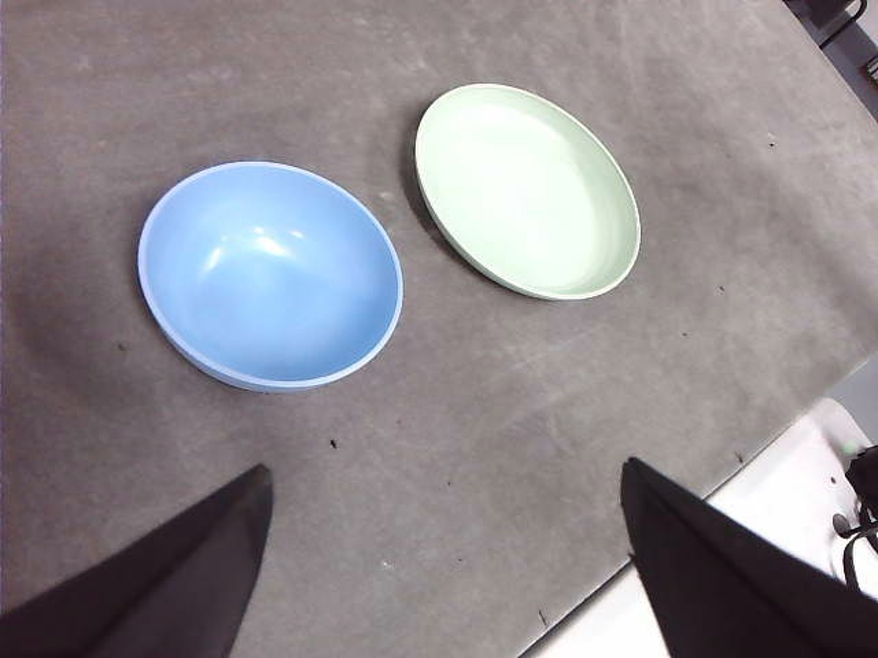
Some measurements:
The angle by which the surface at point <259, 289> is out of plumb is 85 degrees.
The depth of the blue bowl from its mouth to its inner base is 4.9 centimeters.
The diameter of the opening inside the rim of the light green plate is 19.1 centimeters.
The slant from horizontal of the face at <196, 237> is 59 degrees.
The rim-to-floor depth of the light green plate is 1.9 centimeters.
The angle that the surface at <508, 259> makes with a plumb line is 87 degrees.
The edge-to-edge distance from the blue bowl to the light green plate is 6.5 centimeters.
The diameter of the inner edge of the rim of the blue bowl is 13.1 centimeters.
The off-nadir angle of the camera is 35 degrees.
